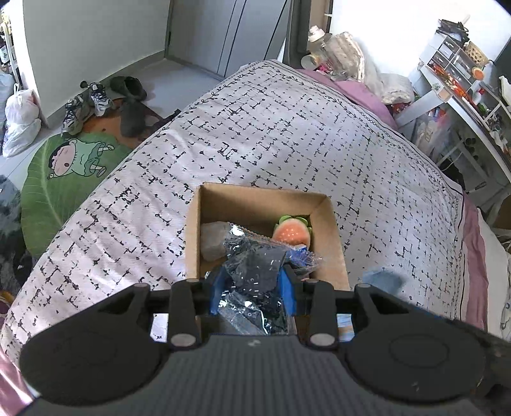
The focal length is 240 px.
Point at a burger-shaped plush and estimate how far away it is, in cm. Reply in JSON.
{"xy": [291, 230], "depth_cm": 29.9}
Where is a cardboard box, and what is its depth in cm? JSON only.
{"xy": [254, 208], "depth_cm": 29.0}
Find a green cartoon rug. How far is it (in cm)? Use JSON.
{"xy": [66, 171], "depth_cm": 76.6}
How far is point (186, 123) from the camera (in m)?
0.398
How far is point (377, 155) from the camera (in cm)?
51.8
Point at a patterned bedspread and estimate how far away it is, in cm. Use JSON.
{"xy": [270, 127], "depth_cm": 46.2}
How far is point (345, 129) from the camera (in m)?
0.526
